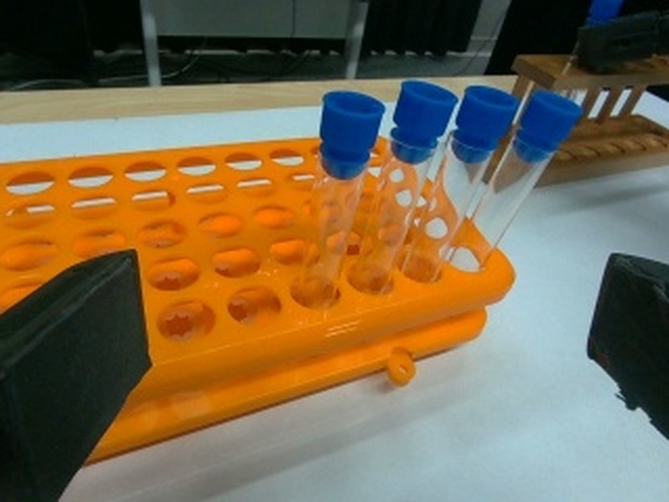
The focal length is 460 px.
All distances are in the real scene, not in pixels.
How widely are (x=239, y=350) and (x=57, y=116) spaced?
0.315 metres

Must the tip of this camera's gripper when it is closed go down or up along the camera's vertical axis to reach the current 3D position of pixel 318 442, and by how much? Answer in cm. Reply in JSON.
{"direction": "down", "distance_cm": 6.5}

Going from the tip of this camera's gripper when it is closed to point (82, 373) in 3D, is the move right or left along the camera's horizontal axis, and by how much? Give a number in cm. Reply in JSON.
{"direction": "left", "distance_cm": 4.5}

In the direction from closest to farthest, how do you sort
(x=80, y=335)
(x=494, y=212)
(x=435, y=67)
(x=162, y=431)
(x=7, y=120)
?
1. (x=80, y=335)
2. (x=162, y=431)
3. (x=494, y=212)
4. (x=7, y=120)
5. (x=435, y=67)

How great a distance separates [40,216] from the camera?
171 millimetres

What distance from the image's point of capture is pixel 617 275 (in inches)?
3.12

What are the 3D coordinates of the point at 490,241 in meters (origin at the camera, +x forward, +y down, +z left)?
(0.178, -0.004, -0.061)

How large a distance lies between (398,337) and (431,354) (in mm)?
37

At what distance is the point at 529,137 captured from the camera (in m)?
0.150

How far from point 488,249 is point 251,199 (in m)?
0.100

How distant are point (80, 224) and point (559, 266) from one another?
0.255 meters

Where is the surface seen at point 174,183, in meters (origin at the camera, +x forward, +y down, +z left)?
(0.197, -0.030, 0.070)

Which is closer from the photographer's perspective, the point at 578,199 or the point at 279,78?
the point at 578,199

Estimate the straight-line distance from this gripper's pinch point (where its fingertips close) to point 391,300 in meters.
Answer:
0.054

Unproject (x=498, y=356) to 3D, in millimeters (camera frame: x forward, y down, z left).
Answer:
(216, 50, -78)

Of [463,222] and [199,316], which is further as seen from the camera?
[463,222]

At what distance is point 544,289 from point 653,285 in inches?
7.78

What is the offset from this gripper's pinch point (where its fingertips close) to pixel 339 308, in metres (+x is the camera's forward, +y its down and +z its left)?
(0.044, 0.012, 0.005)

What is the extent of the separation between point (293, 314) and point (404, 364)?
5.7 cm

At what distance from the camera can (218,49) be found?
203.5 cm

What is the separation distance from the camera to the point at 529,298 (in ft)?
0.823

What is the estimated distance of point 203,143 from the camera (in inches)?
12.53

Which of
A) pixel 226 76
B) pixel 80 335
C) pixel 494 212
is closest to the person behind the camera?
pixel 80 335

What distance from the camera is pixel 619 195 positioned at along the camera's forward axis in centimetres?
35.4

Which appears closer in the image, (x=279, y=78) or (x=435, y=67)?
(x=279, y=78)

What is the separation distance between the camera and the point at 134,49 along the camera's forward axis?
6.305 feet

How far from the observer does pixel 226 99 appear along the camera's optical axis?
1.377 feet
